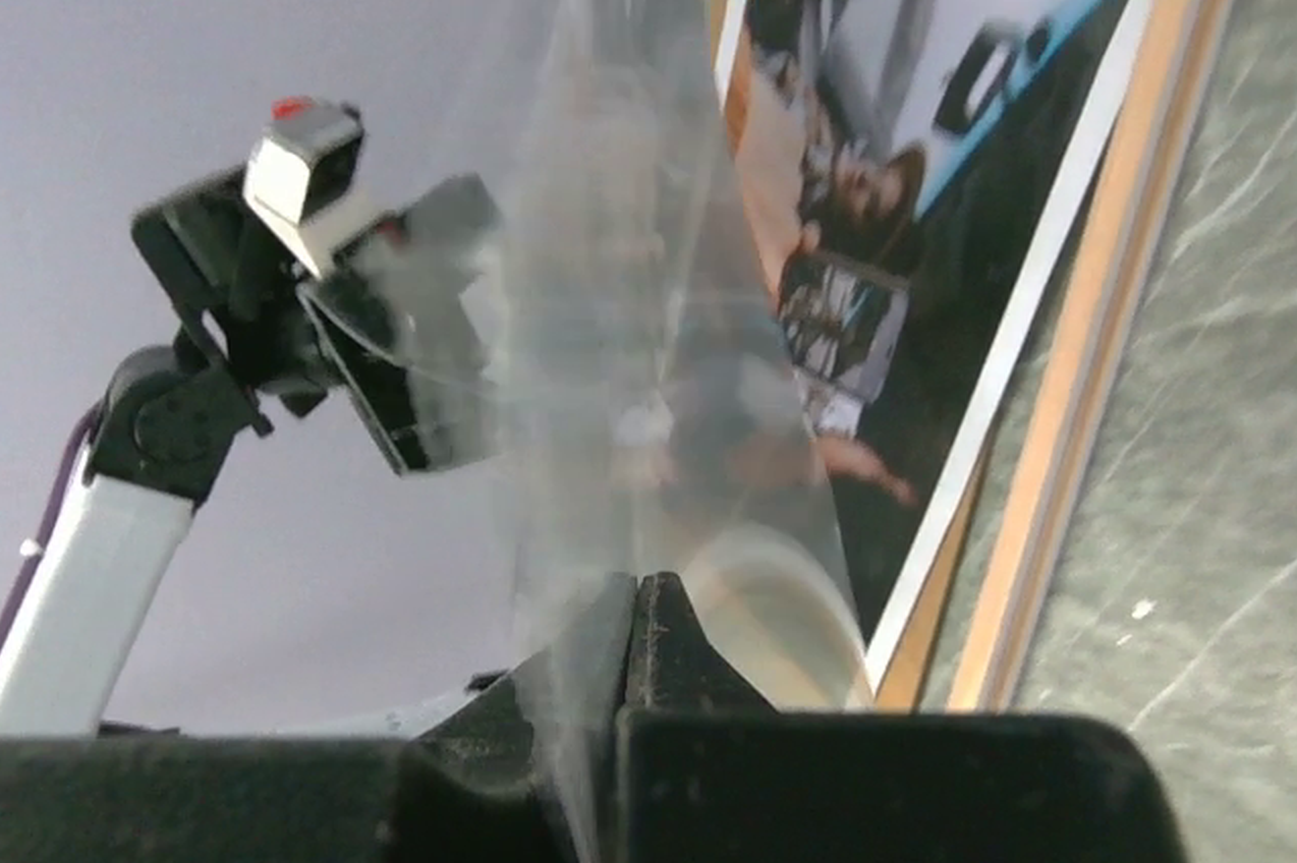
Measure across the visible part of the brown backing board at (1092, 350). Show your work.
True size ~ 2.9 cm
Edge pixels: (1052, 338), (1119, 358)
Size in pixels = sqrt((1119 - 1052)**2 + (358 - 338)**2) = 70 px
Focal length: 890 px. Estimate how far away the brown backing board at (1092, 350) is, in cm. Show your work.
Depth = focal length * true size / size in pixels = 890 * 2.9 / 70 = 36.9 cm
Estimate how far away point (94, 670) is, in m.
0.47
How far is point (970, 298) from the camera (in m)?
0.43
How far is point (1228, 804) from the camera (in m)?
0.34
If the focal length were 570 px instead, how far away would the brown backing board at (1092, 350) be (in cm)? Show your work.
Depth = focal length * true size / size in pixels = 570 * 2.9 / 70 = 23.6 cm
